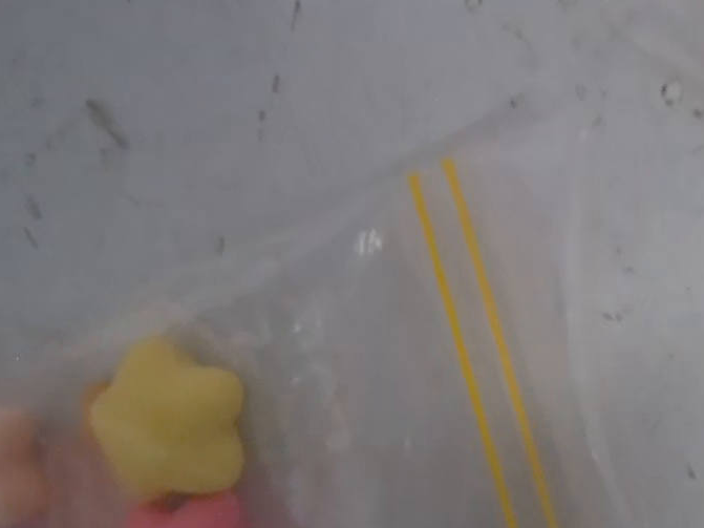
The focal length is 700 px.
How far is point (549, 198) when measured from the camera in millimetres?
102

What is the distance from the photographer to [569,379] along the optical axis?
0.330 ft

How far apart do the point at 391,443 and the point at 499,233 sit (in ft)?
0.114

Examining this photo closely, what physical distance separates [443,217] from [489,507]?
0.042m

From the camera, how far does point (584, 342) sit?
100 mm

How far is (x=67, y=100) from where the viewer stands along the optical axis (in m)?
0.127

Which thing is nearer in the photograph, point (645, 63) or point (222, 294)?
point (645, 63)

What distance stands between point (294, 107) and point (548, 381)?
0.054 m

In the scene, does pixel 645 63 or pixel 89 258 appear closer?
pixel 645 63

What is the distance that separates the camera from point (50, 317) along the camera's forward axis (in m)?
0.129

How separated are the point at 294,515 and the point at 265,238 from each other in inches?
1.62

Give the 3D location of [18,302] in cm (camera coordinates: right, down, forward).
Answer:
(-5.2, 0.7, 13.1)

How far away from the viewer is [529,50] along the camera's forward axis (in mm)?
103

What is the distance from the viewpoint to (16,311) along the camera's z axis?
0.131 meters

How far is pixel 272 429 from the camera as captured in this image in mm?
116

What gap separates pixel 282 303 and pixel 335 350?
0.034ft

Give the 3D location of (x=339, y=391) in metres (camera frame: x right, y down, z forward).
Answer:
(-0.001, 0.019, 0.112)

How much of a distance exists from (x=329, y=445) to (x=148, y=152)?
51 mm

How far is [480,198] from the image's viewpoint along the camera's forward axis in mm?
105

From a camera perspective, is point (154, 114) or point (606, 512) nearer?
point (606, 512)

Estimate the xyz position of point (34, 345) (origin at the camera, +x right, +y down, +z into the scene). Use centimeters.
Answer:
(-4.9, 1.4, 13.0)
